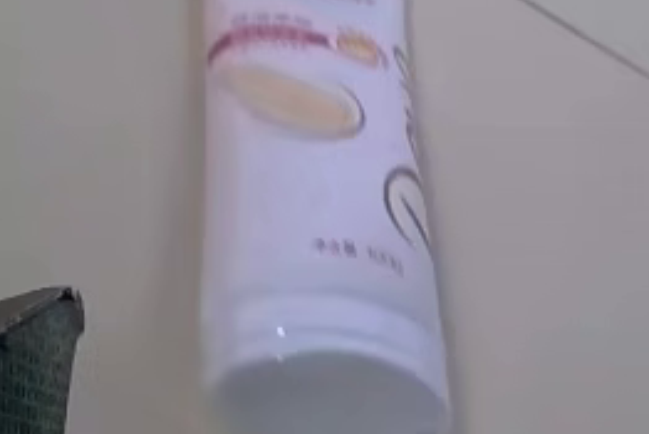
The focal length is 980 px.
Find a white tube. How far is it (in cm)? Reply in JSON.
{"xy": [318, 296], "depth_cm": 16.1}
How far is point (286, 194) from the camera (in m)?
0.18
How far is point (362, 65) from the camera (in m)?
0.22
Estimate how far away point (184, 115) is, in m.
0.22
